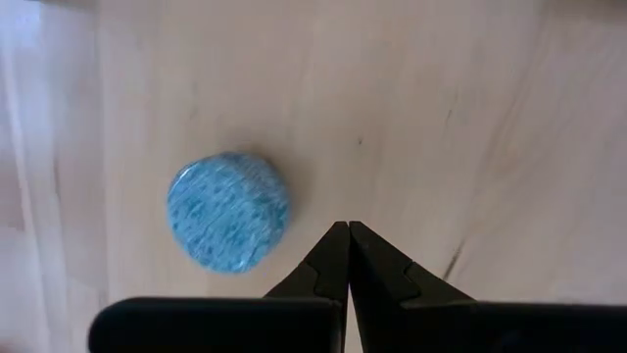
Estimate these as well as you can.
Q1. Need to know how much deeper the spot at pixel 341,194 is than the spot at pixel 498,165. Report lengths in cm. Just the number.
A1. 2.8

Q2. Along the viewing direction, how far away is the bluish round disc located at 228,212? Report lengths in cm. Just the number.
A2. 16.0

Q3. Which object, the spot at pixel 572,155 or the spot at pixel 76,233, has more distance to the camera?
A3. spot at pixel 76,233

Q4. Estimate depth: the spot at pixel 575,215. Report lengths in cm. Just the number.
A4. 14.8

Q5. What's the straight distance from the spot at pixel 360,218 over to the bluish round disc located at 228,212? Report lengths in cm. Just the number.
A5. 7.3

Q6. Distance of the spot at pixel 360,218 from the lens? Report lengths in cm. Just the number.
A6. 18.1

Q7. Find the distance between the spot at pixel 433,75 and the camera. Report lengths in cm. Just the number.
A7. 15.2

